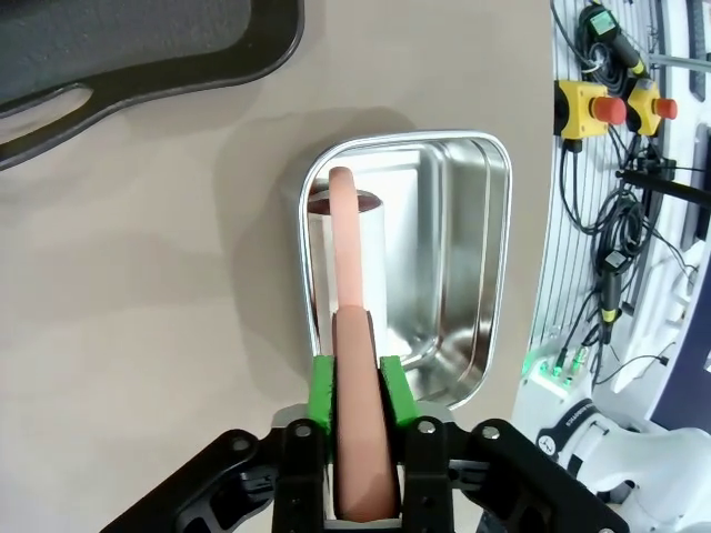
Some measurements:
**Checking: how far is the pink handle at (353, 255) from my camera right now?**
roughly 0.164 m

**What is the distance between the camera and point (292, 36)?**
roughly 0.161 m

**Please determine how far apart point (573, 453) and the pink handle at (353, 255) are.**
roughly 0.582 m

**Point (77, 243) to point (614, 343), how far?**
roughly 1.024 m

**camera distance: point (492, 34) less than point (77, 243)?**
no

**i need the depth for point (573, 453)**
roughly 0.528 m

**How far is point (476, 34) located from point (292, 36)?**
roughly 0.144 m

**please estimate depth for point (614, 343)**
roughly 0.822 m

